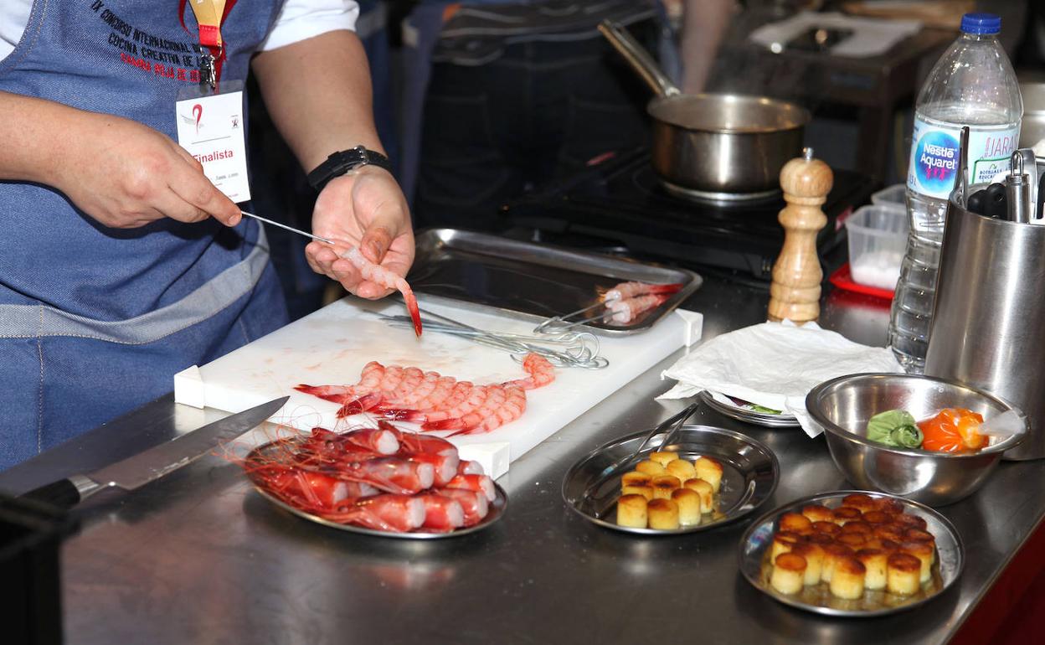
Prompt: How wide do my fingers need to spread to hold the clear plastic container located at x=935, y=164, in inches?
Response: Just about 3.7 inches.

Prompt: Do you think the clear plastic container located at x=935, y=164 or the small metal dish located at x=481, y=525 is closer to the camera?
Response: I'd say the small metal dish.

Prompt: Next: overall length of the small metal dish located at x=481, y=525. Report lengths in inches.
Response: Roughly 7.7 inches.

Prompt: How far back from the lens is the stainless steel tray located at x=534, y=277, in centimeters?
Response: The camera is 187.3 centimeters from the stainless steel tray located at x=534, y=277.

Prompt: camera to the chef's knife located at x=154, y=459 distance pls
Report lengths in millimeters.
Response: Its depth is about 1436 millimeters.

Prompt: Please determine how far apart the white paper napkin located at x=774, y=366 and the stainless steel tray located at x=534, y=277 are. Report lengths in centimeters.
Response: That's roughly 33.4 centimeters.

